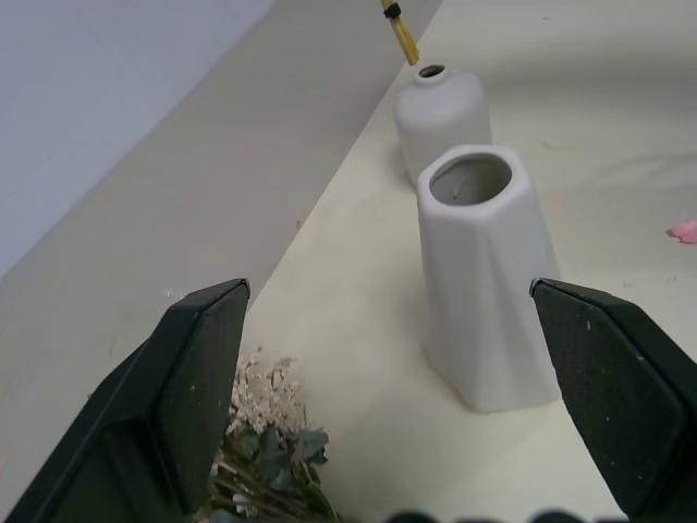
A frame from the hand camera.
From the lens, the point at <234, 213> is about 0.457 meters away.
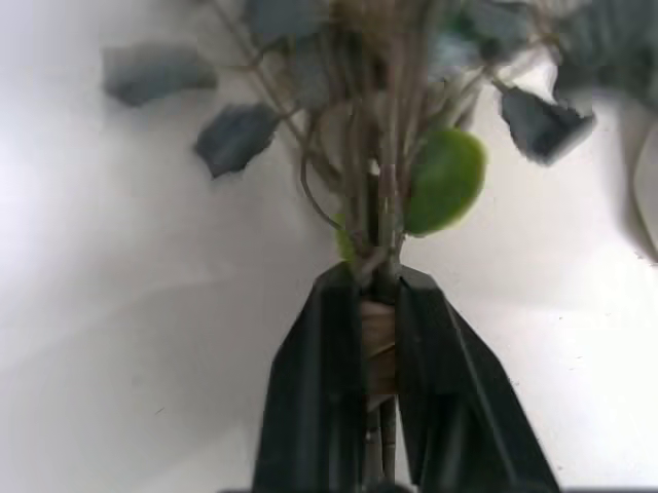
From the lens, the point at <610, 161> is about 0.136 meters away.
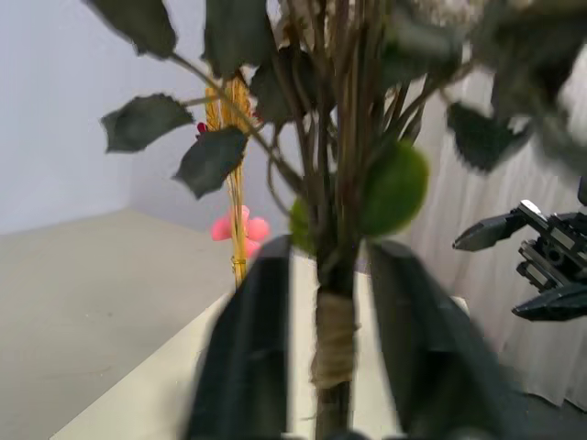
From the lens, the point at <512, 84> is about 0.084 meters away.
